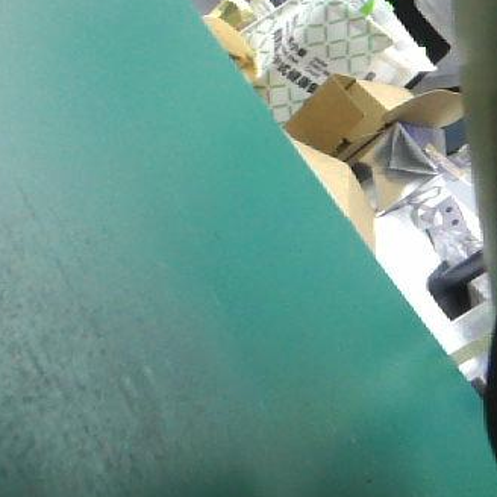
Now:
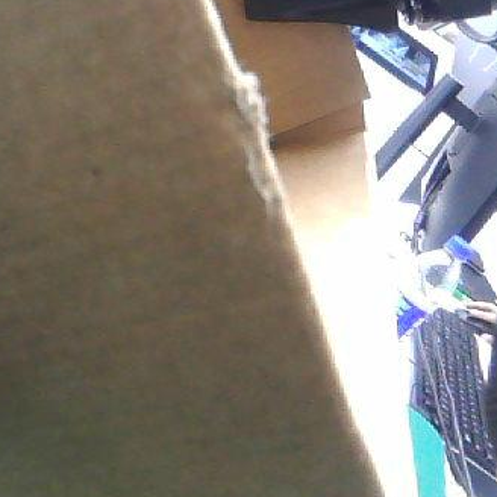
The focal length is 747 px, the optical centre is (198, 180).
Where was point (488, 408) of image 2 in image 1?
on the gripper
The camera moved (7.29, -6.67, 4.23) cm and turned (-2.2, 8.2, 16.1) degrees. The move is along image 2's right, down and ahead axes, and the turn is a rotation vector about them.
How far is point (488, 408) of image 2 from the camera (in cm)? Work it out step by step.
In image 1: it moves with the camera, so can't triangulate
Depth by eye ≈ 12.0 cm
